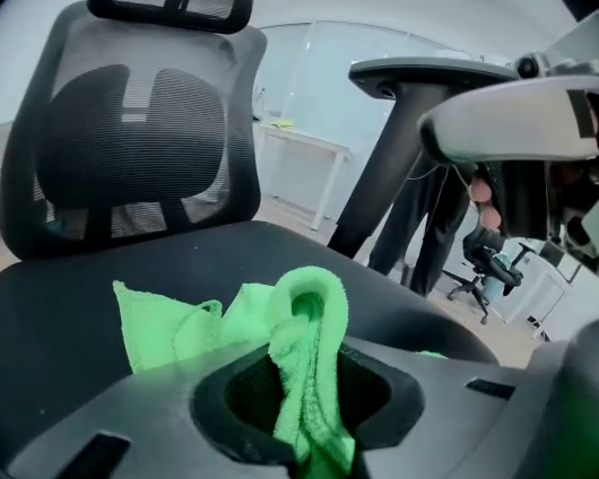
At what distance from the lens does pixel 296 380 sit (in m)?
0.08

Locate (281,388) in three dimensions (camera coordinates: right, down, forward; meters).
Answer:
(-0.011, 0.090, 0.081)

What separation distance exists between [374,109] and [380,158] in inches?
77.38

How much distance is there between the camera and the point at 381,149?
191mm

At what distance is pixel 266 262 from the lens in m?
0.20

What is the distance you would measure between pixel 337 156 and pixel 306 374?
139.8cm

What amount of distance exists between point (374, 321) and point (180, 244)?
26.1cm

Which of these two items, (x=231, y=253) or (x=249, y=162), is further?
(x=249, y=162)

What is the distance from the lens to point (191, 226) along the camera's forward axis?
0.33 m

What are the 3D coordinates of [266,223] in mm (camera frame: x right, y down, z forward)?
(-62, -31, 314)

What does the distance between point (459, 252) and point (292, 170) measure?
6.581ft

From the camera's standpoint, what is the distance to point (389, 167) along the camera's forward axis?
0.19 meters

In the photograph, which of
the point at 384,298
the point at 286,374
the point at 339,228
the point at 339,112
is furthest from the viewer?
the point at 339,112

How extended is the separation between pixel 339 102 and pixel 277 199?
4.444 feet

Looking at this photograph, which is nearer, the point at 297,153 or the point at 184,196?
the point at 184,196

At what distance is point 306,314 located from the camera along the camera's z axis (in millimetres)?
100

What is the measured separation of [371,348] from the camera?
7.6 centimetres

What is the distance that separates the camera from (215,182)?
305 millimetres

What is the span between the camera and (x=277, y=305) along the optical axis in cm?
9.6

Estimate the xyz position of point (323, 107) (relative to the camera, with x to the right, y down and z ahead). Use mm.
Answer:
(270, -1530, 1706)

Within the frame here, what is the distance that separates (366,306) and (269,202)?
75.48 inches

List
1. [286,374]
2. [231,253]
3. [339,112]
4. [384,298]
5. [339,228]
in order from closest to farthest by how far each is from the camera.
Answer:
[286,374], [384,298], [231,253], [339,228], [339,112]

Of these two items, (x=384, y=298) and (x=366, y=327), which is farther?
(x=384, y=298)
